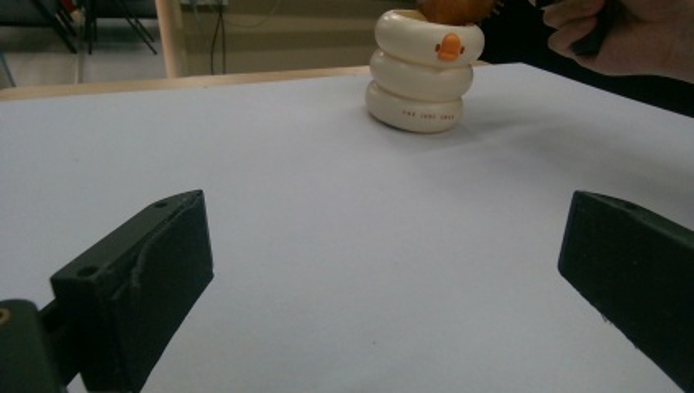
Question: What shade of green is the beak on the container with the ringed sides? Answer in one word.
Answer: Orange

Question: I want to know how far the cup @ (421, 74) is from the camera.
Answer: 12.6 in

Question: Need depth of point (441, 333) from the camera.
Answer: 6.7 in

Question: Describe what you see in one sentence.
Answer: Beyond my two dark gripper jaws is a white tabletop with a cream ringed container that has a duck-like face and a round brown object at its top, while a person's hand holds something black nearby.

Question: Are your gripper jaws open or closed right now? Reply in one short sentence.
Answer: My gripper jaws are open.

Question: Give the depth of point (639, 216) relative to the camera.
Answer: 2.9 in

